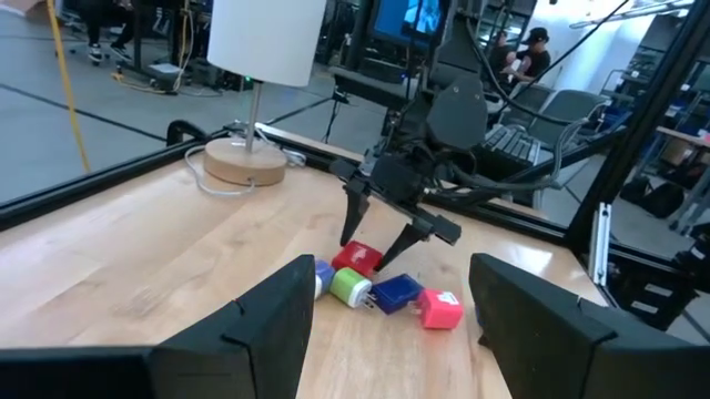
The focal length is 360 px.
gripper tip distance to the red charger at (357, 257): 31.9 centimeters
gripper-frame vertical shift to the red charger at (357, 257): 15.0 centimeters down
